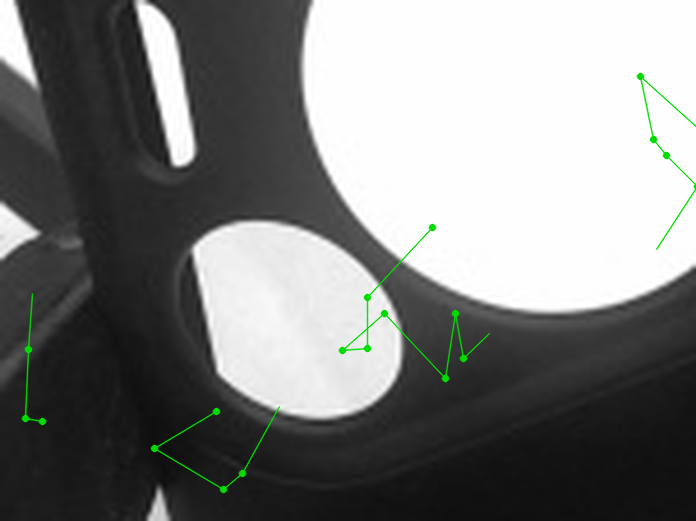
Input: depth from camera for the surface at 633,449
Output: 77 mm
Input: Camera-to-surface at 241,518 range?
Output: 89 mm
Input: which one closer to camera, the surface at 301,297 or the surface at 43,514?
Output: The surface at 43,514
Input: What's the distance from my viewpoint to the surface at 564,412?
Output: 77 mm
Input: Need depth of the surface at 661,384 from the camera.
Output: 74 mm
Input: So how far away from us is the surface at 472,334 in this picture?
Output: 77 mm
